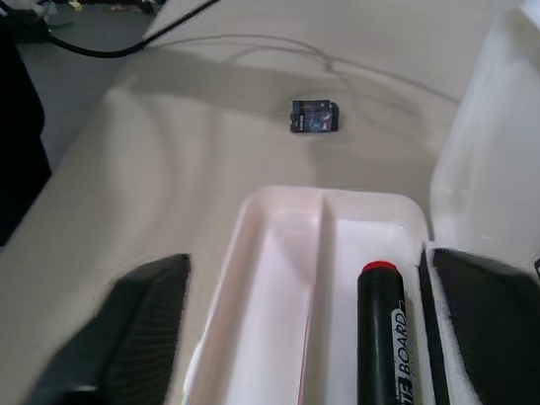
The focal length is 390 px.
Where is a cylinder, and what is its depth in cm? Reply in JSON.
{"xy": [381, 365], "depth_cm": 12.7}
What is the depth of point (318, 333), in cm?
14.9
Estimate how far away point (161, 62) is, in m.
0.296
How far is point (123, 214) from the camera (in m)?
0.193
